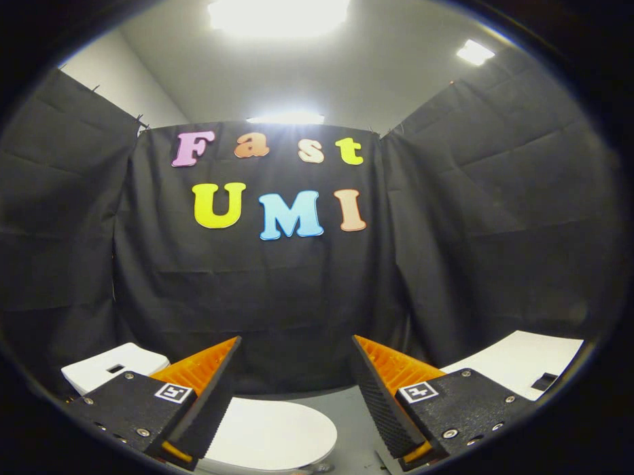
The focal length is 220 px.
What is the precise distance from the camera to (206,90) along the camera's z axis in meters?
2.238

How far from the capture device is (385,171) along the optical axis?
1538 mm

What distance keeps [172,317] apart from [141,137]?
1535 mm

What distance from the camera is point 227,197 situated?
4.221 feet

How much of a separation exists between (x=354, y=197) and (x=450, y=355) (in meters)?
1.218

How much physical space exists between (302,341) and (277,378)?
317mm

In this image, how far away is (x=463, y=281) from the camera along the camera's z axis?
31.56 inches

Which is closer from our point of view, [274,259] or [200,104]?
[274,259]

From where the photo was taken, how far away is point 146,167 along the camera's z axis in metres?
1.125

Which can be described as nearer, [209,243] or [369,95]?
[209,243]

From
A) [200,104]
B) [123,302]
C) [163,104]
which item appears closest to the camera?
[123,302]

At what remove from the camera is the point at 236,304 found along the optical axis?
3.612 feet

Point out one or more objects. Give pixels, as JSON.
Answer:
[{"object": "toilet lid", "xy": [270, 431]}, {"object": "grey floor", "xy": [348, 414]}, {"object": "white tank", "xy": [113, 367]}]

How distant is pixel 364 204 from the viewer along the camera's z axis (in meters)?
1.460

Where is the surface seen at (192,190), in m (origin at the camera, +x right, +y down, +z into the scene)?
(-0.780, -0.353, 1.229)

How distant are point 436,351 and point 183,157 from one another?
1988 mm

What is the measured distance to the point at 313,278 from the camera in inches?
48.90

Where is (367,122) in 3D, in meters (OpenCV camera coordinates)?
(0.882, -2.252, 3.266)
